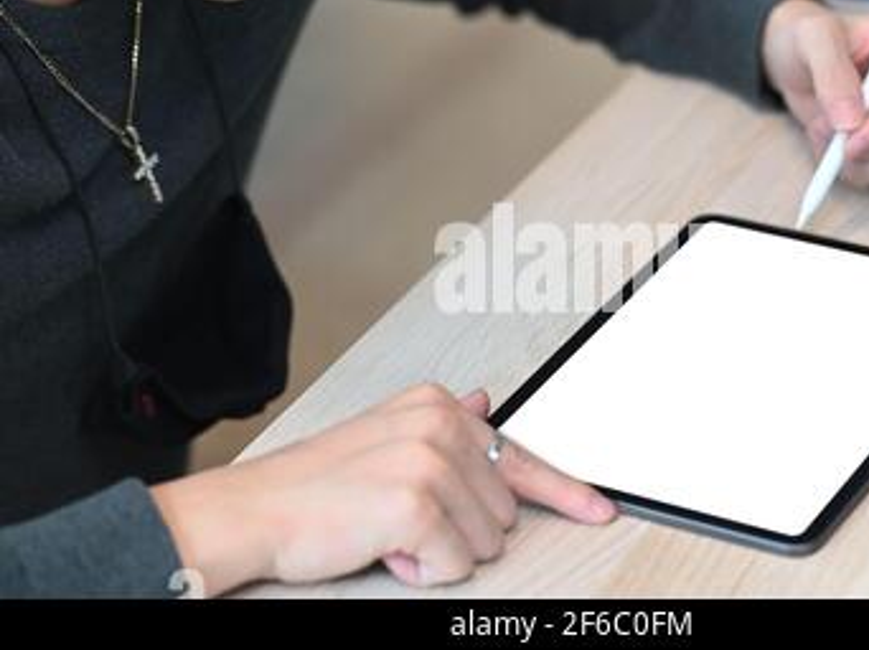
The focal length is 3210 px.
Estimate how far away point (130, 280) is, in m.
1.794
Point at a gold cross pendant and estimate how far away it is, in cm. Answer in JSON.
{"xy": [143, 163], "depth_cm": 172.3}
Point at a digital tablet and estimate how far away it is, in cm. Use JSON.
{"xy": [755, 379], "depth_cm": 156.1}
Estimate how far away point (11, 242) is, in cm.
166.2
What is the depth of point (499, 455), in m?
1.484
